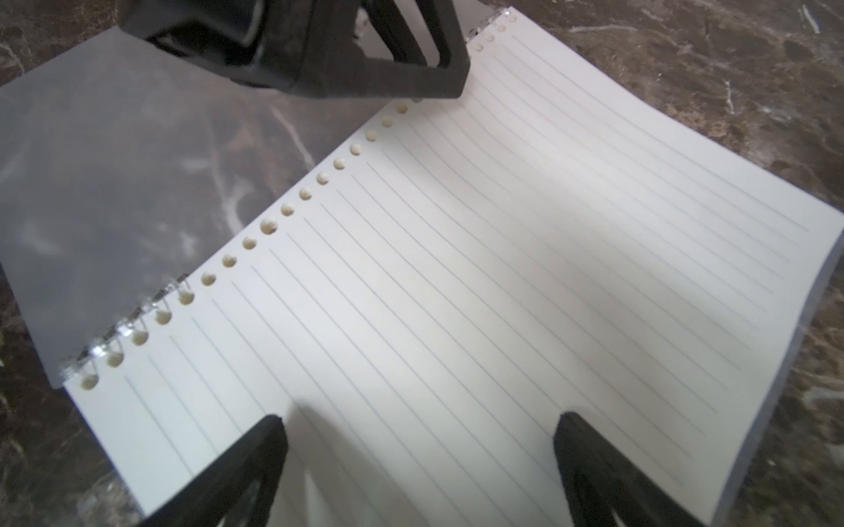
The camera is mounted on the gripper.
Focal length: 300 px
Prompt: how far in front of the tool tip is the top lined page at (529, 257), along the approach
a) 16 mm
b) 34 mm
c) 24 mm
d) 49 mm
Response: d

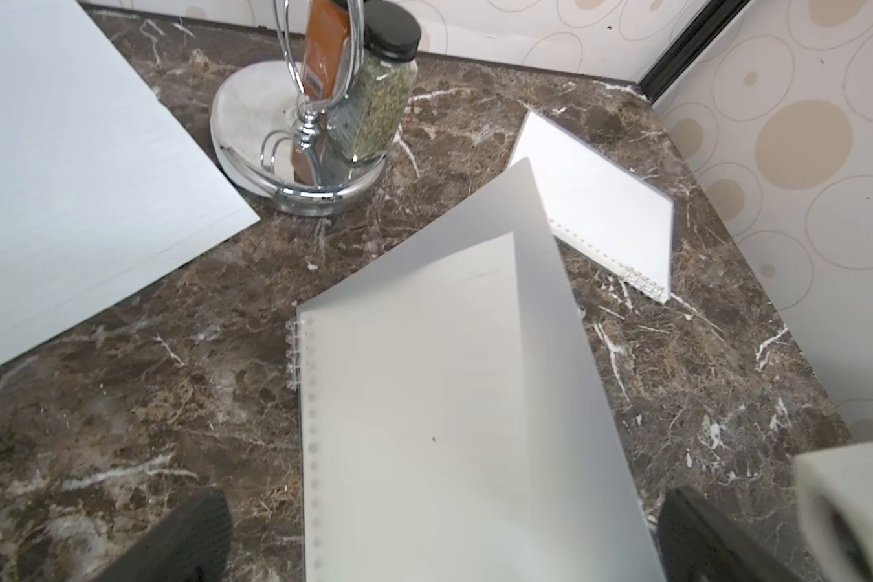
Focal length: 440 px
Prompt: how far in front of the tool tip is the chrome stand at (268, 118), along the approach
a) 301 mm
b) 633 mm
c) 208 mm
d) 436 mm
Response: a

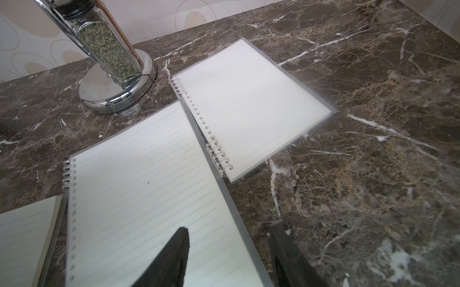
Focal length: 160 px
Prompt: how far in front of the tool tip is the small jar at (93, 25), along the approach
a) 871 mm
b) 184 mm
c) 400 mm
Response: b

